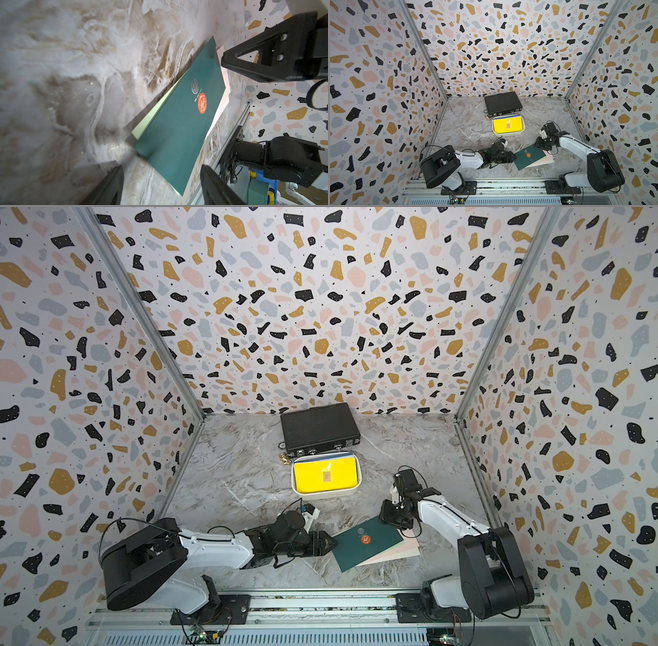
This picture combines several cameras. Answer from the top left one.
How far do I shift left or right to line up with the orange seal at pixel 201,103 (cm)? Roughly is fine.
Looks like 6 cm to the right.

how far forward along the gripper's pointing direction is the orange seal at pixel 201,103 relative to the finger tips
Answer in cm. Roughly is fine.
About 10 cm.

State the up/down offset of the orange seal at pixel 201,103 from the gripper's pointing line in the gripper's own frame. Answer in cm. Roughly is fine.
A correction of 1 cm up.

